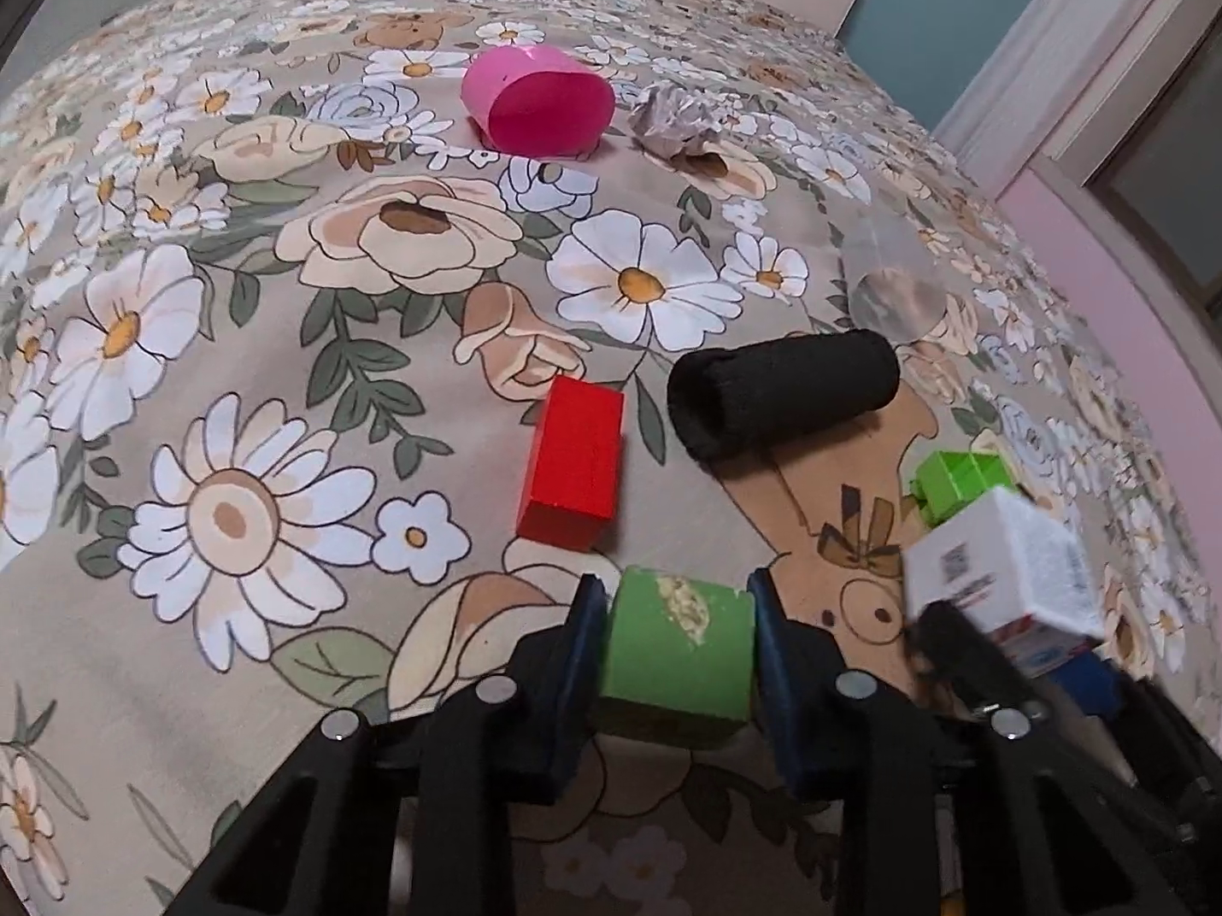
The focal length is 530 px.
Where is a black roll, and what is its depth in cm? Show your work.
Pixel: (784, 391)
Endpoints: (771, 340), (797, 441)
Apparent size = sqrt((797 - 771)^2 + (441 - 340)^2) = 104 px
True size: about 3.2 cm
Depth = focal length * true size / apparent size = 530 * 3.2 / 104 = 16.3 cm
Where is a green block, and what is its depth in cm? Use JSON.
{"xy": [677, 652], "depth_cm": 9.0}
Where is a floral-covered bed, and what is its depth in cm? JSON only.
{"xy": [254, 314], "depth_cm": 11.7}
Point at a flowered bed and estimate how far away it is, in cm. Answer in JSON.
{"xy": [254, 263], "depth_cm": 12.5}
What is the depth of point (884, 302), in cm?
25.5
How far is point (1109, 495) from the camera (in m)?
0.266
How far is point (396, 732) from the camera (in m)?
0.066
